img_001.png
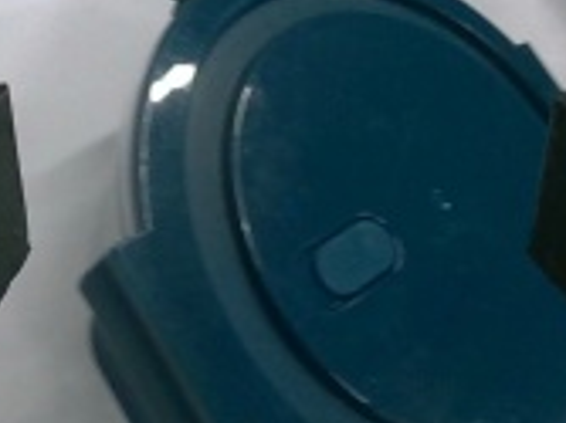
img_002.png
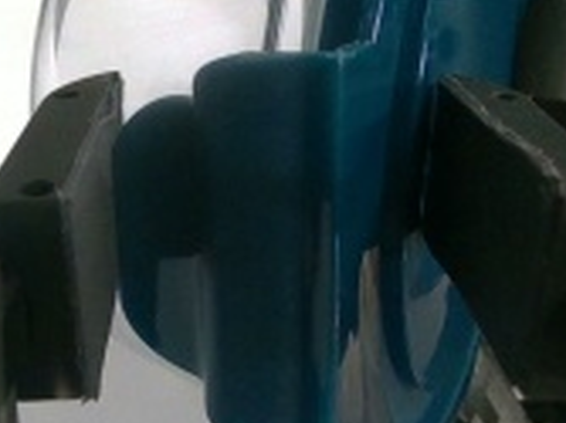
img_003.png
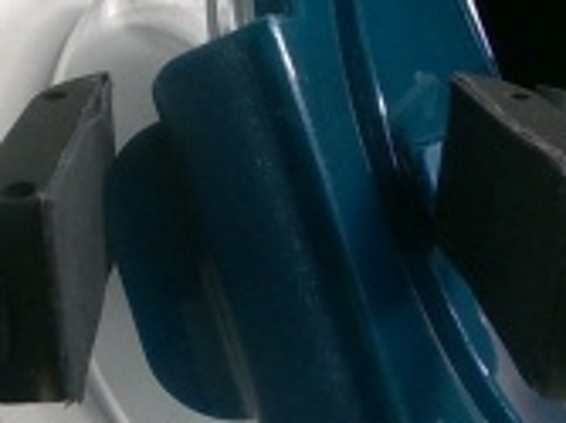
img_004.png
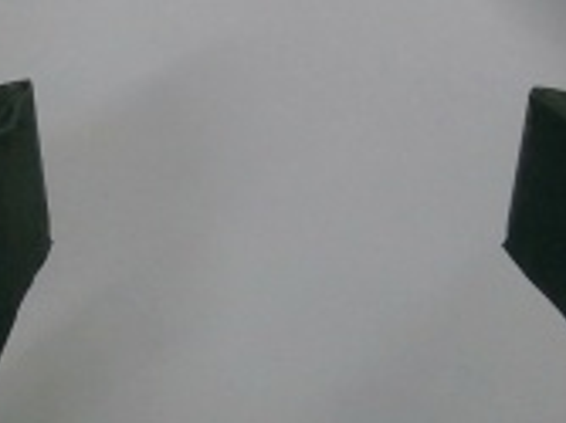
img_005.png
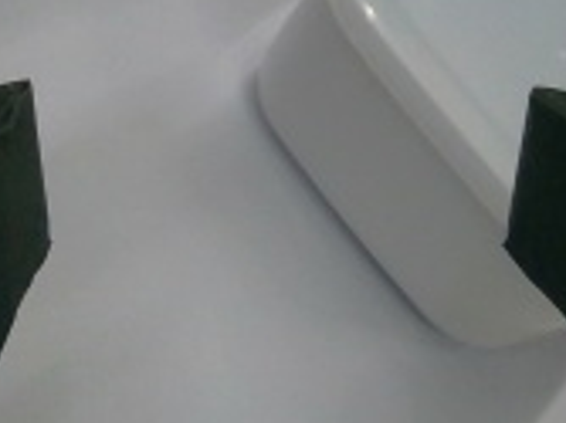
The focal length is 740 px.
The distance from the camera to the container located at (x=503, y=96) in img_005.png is 0.183 m.
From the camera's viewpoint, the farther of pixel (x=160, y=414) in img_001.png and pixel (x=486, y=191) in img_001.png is pixel (x=486, y=191) in img_001.png.
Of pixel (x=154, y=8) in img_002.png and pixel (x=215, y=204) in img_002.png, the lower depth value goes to pixel (x=215, y=204) in img_002.png.
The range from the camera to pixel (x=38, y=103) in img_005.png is 0.193 m.
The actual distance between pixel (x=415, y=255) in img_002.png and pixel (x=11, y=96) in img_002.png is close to 0.170 m.
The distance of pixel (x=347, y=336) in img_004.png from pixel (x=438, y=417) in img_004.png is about 0.030 m.
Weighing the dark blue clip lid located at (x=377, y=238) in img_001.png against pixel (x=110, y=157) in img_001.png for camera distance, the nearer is the dark blue clip lid located at (x=377, y=238) in img_001.png.
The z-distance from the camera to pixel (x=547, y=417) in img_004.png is 0.199 m.
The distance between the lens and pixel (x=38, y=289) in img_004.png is 0.159 m.
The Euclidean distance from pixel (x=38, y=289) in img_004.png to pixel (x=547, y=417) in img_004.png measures 0.133 m.
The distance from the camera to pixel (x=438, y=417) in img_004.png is 0.187 m.
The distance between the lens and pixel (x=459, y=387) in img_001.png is 0.154 m.
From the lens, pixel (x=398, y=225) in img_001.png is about 0.162 m away.
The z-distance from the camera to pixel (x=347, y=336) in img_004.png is 0.185 m.
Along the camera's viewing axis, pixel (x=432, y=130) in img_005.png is 0.177 m out.
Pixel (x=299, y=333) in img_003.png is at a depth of 0.074 m.
